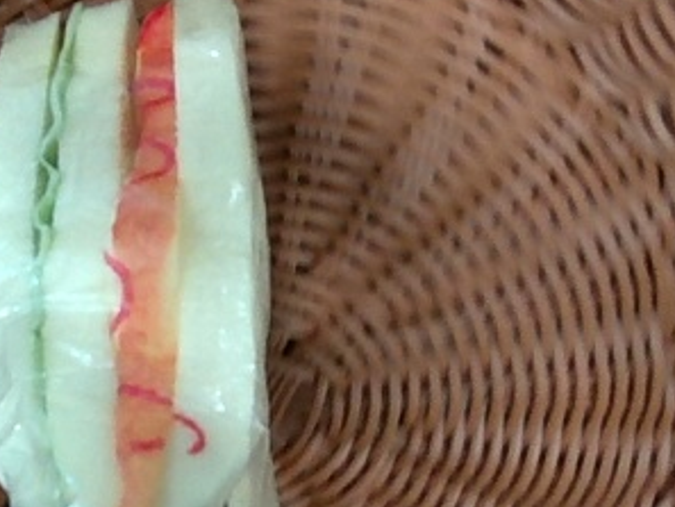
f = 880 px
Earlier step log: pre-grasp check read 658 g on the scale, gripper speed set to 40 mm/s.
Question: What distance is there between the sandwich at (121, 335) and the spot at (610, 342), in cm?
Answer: 13.9

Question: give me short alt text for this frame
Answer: Wrapped sandwich in a woven basket

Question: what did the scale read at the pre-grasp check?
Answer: 658 g

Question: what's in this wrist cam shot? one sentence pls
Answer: A plastic-wrapped sandwich with white bread and green and orange-red fillings sits at the left side of a brown woven basket.

